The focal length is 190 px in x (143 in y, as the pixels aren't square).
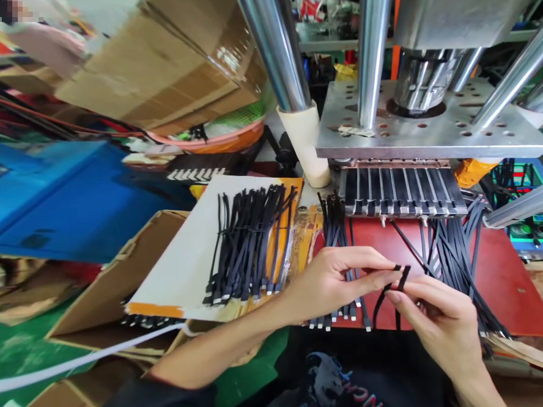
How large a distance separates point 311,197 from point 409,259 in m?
0.278

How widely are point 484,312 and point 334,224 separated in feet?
1.039

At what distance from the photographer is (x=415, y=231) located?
324mm

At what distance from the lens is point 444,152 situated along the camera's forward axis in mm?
175

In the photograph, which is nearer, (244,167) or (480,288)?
(480,288)

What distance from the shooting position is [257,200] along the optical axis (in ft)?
1.616

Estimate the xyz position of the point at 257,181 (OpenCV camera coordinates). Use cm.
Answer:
(-2.9, -7.5, 53.5)

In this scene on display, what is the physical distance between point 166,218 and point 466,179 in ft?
3.054

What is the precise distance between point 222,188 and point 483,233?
0.617 metres

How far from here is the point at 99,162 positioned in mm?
843

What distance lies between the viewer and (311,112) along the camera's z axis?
0.287m

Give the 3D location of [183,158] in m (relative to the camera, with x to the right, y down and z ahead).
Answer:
(-0.270, -0.200, 0.779)

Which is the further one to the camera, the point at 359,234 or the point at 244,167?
the point at 244,167

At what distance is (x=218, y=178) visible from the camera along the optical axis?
0.589 meters

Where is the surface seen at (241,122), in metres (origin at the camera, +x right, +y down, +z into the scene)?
(-0.084, -0.330, 0.657)

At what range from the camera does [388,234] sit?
1.126 ft

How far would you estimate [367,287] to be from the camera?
6.50 inches

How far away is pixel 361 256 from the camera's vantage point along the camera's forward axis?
17.3cm

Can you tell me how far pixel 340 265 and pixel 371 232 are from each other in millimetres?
228

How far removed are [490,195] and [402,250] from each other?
328 millimetres
